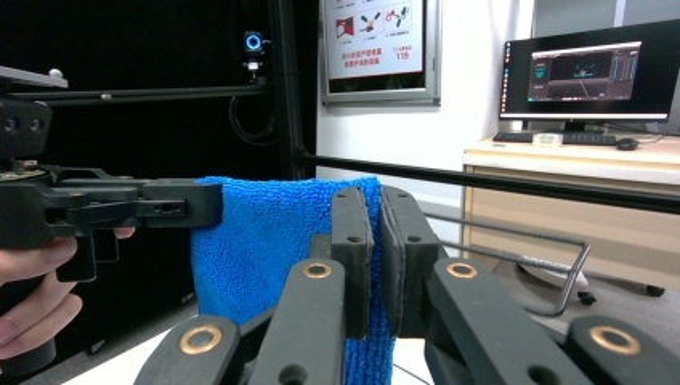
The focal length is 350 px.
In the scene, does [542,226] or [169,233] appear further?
[169,233]

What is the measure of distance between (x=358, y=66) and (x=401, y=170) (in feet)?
2.037

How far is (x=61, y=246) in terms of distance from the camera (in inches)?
6.74

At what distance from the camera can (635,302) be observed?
1559 millimetres

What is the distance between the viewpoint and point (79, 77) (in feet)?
3.546

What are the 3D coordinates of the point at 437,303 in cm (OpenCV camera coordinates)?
(2.0, 2.2, 7.0)

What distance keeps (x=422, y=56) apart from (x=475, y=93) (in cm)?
28.3

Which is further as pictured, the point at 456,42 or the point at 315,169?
the point at 315,169

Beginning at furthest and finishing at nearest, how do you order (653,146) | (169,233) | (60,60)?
(169,233), (653,146), (60,60)

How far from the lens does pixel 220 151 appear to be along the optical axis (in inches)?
59.52

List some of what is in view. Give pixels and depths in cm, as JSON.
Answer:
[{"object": "towel", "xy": [265, 241], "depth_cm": 17.2}]

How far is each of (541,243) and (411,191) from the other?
22.16 inches

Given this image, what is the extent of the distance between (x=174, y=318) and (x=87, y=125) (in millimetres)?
908

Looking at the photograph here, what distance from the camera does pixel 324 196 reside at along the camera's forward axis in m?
0.144

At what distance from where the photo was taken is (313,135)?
5.228ft

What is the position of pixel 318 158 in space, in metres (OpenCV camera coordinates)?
(-0.091, -0.149, 1.524)

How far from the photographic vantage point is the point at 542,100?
1.565 metres

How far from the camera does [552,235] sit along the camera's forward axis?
4.131 feet
